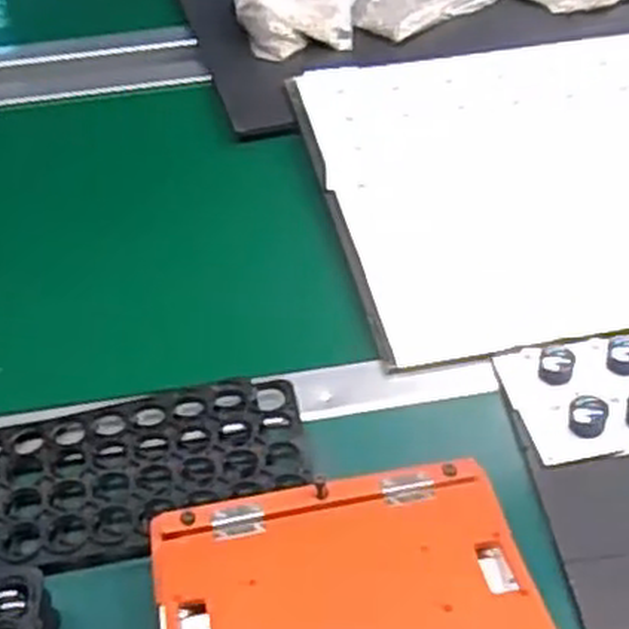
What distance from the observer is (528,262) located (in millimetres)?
659

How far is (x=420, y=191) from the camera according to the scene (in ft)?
2.343

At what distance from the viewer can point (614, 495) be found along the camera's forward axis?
49.0 centimetres

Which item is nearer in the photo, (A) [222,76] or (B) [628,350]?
(B) [628,350]

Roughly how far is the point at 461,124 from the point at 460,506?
404 mm

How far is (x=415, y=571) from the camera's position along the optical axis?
0.417 meters

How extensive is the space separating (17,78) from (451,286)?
20.06 inches

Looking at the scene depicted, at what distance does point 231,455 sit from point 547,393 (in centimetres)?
18.8

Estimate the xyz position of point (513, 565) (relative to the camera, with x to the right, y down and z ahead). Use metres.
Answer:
(0.089, 0.112, 0.417)

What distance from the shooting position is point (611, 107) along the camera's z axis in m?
0.771

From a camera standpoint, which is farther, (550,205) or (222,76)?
(222,76)

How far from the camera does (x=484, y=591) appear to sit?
40.4 cm

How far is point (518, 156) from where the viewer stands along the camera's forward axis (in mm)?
736

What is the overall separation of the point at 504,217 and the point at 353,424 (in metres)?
0.232

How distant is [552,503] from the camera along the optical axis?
1.614 feet

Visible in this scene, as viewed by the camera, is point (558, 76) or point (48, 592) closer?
point (48, 592)

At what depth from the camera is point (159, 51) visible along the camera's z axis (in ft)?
3.071

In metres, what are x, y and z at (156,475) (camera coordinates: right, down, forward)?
(-0.087, 0.089, 0.518)

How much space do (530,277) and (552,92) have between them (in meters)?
0.216

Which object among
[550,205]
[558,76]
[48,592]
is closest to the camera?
[48,592]

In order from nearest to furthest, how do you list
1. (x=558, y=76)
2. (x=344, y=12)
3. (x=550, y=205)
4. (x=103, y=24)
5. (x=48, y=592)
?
1. (x=48, y=592)
2. (x=550, y=205)
3. (x=558, y=76)
4. (x=344, y=12)
5. (x=103, y=24)

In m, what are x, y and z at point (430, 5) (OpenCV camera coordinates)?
(0.113, -0.300, 0.916)

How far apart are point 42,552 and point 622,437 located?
1.042 feet
